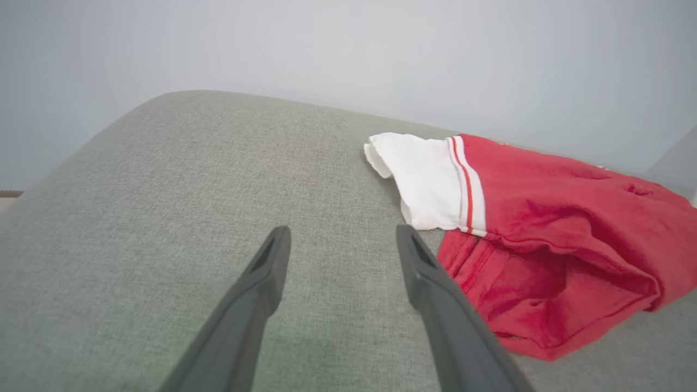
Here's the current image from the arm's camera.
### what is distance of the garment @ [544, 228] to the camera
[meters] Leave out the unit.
0.196

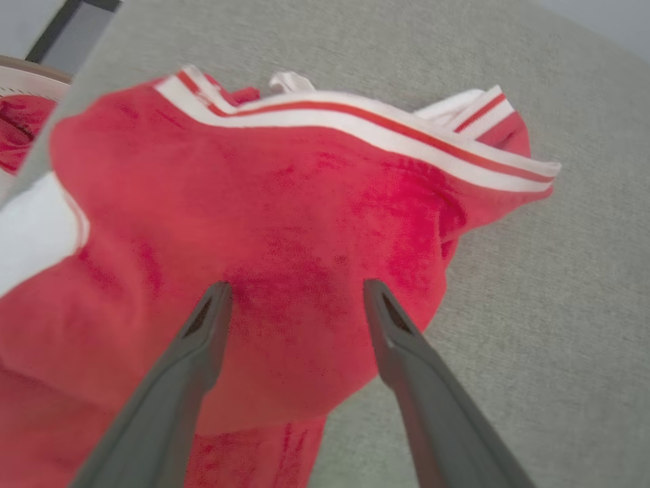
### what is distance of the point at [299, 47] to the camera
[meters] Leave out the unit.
0.218

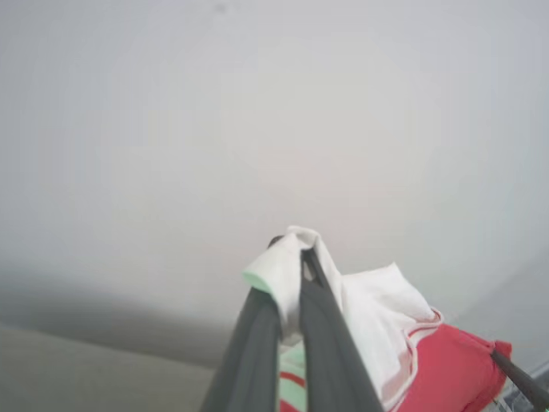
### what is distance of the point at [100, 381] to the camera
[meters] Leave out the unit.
0.285

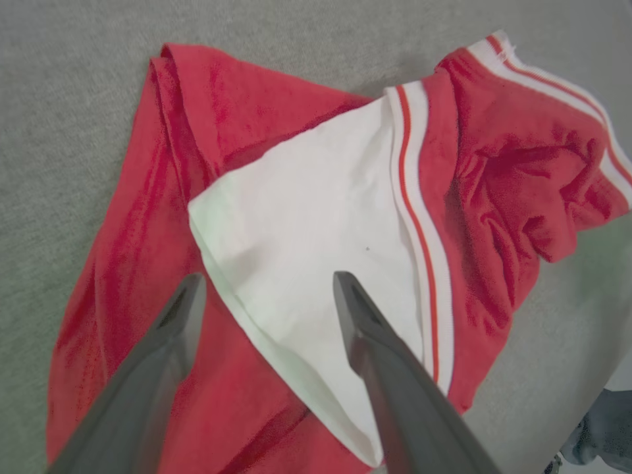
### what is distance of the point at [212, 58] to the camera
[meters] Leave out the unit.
0.165

